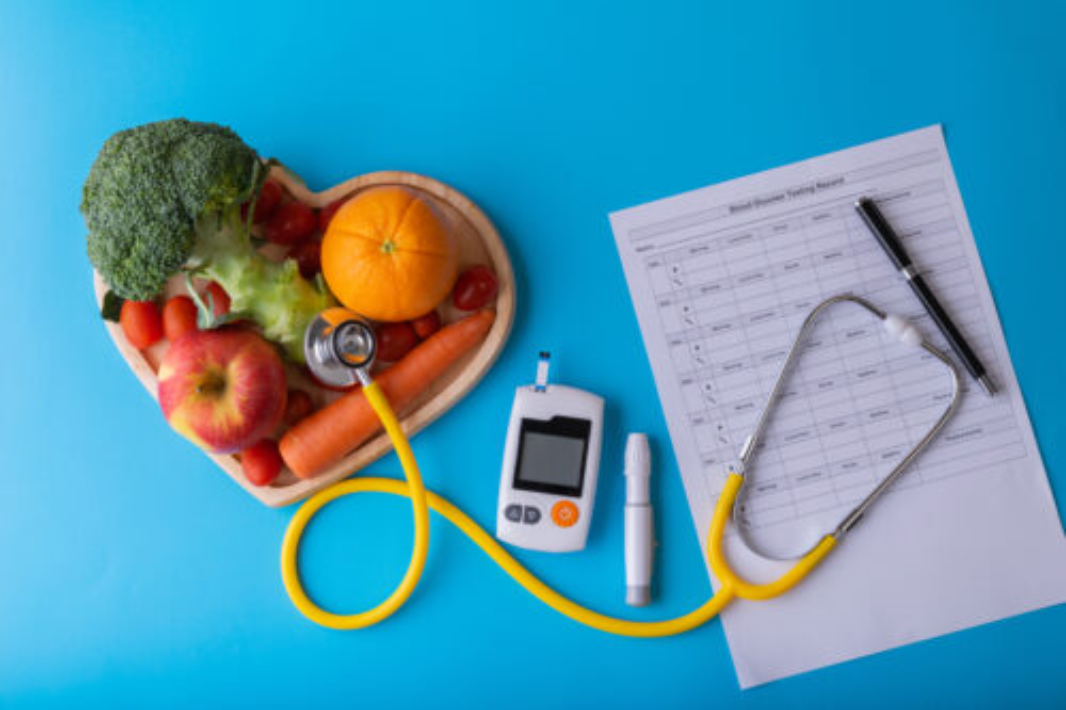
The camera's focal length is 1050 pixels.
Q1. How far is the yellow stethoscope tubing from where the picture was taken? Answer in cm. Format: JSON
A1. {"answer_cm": 64.5}

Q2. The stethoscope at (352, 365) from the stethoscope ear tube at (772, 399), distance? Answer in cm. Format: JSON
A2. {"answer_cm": 25.3}

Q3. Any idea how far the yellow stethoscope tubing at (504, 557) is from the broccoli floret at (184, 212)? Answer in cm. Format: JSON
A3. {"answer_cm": 27.5}

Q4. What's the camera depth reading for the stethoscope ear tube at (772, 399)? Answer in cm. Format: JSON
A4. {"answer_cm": 64.1}

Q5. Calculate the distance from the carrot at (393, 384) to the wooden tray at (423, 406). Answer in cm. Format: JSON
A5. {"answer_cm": 2.6}

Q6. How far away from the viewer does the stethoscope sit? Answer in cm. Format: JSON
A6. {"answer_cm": 59.4}

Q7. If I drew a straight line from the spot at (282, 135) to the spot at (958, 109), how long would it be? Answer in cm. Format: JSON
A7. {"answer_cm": 43.1}

